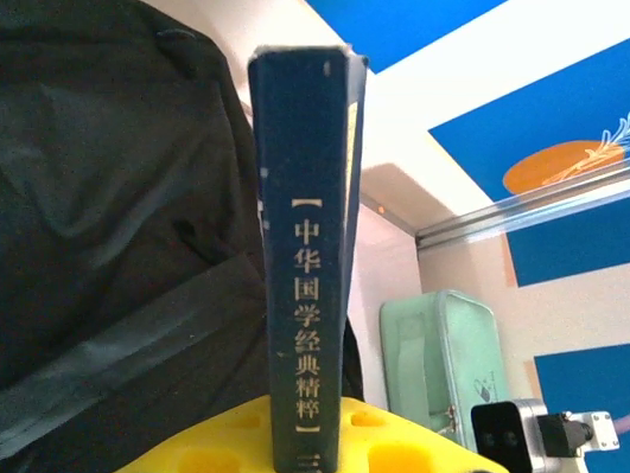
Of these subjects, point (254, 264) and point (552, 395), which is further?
point (552, 395)

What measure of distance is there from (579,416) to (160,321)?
245 mm

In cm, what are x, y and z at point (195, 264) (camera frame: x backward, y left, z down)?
(-31.8, 8.2, 2.0)

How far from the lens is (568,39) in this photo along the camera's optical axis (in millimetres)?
484

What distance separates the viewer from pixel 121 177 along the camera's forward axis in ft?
0.91

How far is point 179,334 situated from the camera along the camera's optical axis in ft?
0.93

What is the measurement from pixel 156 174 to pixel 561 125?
20.91 inches

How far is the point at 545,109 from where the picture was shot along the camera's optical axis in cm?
58.0

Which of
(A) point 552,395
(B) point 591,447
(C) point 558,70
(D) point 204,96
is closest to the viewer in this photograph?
(B) point 591,447

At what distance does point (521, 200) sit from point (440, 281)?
0.19m

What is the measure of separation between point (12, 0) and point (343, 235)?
29.9cm

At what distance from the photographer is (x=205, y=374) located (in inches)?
12.34

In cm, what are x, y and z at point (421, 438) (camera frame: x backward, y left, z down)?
(-7.3, -1.7, 3.2)

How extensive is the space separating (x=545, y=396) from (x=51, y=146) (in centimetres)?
70.8

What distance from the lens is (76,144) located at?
261 millimetres

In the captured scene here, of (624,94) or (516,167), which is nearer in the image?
(624,94)

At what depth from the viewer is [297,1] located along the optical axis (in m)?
0.43

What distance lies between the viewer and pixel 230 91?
1.218 ft

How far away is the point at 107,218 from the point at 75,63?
9.9 cm

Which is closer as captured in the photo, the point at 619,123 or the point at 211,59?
the point at 211,59

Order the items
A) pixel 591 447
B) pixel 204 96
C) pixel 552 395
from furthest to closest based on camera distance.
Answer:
pixel 552 395
pixel 204 96
pixel 591 447

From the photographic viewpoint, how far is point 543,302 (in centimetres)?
72.6

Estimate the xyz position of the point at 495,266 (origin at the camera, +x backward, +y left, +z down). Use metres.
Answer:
(-0.789, -0.302, 0.050)
